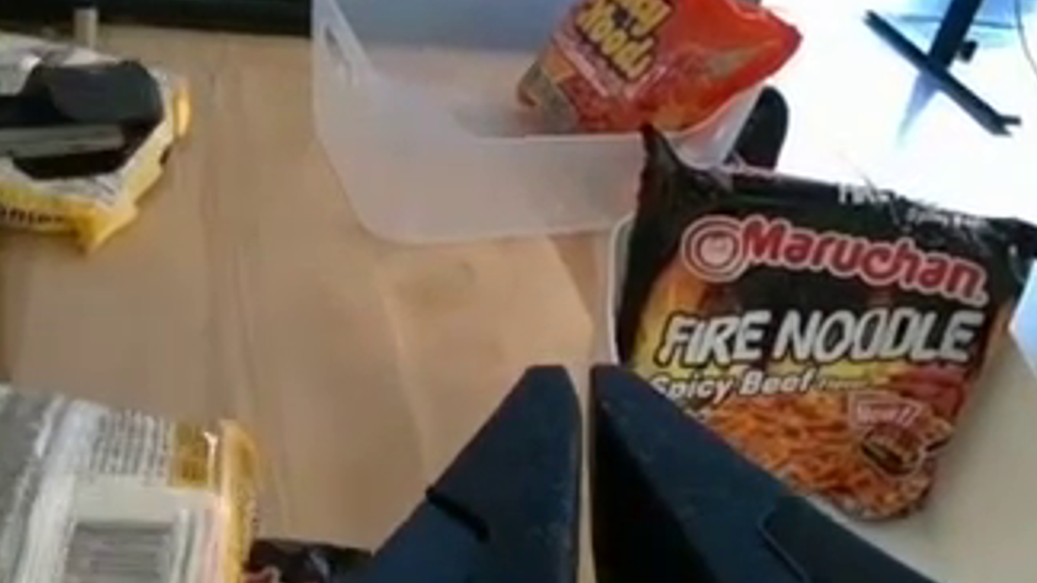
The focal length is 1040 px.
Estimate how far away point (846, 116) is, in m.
2.861
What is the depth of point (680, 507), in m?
0.073
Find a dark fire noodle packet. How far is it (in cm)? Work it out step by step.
Location: (833, 337)
Opposite edges: (618, 294), (973, 378)
Size in the image = sqrt((973 - 618)^2 + (378 - 294)^2) = 365 px
Actual size: about 12.1 cm
Distance = focal length * actual size / size in the image = 1040 * 12.1 / 365 = 34.5 cm
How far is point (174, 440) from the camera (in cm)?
26.8
